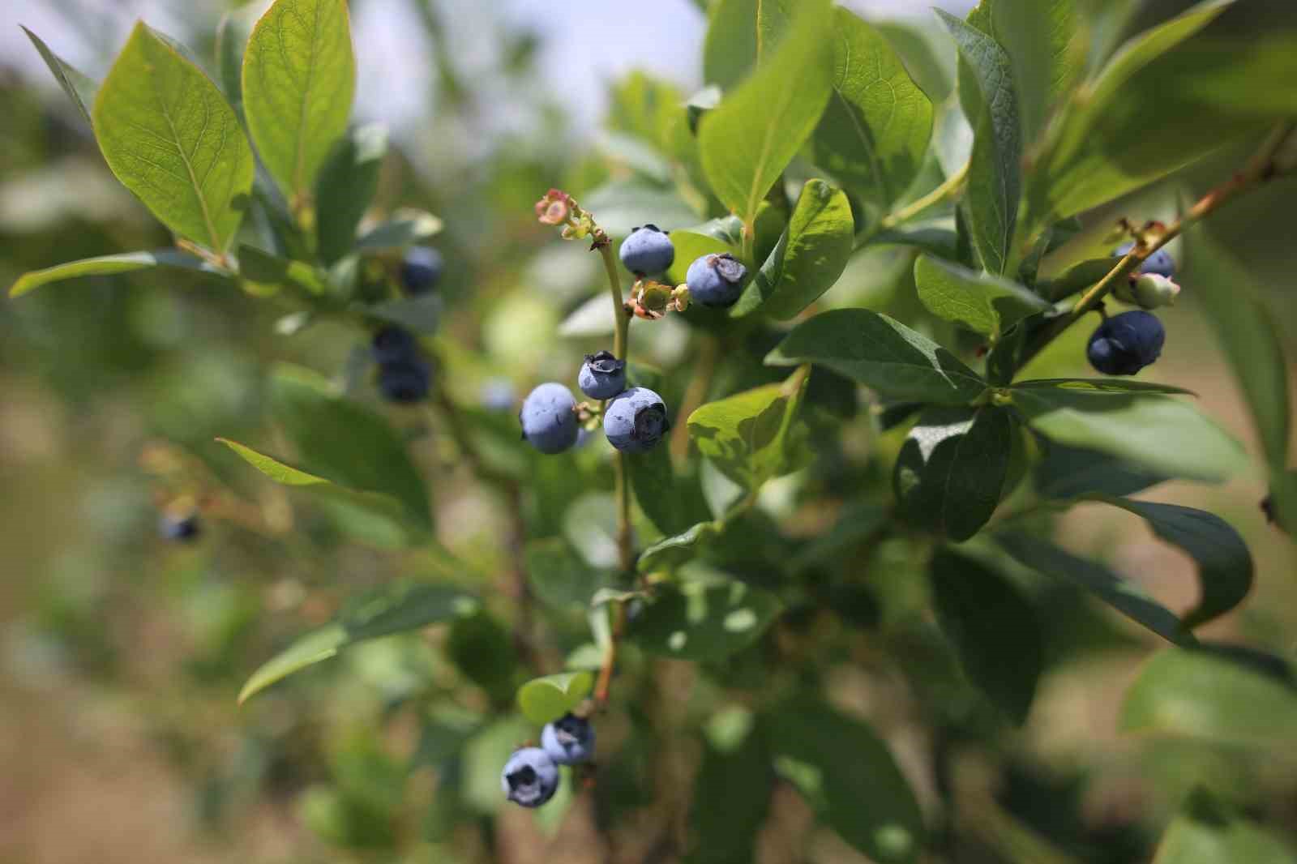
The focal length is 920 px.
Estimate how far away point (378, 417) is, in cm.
24.1
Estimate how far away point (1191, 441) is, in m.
0.121
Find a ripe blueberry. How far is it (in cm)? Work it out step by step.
Position in the image: (1126, 343)
Endpoints: (1089, 361), (1161, 324)
Span in pixels = sqrt((1161 - 1089)**2 + (361 - 324)**2) = 81 px
Physical span ~ 1.5 cm
Distance from the camera = focal length * physical span / span in pixels = 920 * 1.5 / 81 = 17.0 cm
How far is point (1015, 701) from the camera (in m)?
0.203
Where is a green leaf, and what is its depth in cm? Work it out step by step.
Position in the image: (992, 146)
Endpoints: (977, 29), (1000, 272)
Span in pixels = sqrt((1000 - 977)**2 + (272 - 29)**2) = 244 px
Physical span ~ 4.2 cm
Distance from the camera = focal length * physical span / span in pixels = 920 * 4.2 / 244 = 15.8 cm
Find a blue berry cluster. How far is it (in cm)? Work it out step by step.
Position in the image: (546, 760)
Endpoints: (507, 798), (588, 720)
Span in pixels = sqrt((588 - 507)**2 + (798 - 720)**2) = 112 px
Physical span ~ 2.3 cm
Distance from the camera = focal length * physical span / span in pixels = 920 * 2.3 / 112 = 18.9 cm
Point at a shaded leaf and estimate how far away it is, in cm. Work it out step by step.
Position in the image: (363, 626)
Endpoints: (239, 691), (457, 591)
Span in pixels = sqrt((457 - 239)**2 + (691 - 591)**2) = 240 px
Physical span ~ 5.3 cm
Distance from the camera = focal length * physical span / span in pixels = 920 * 5.3 / 240 = 20.3 cm
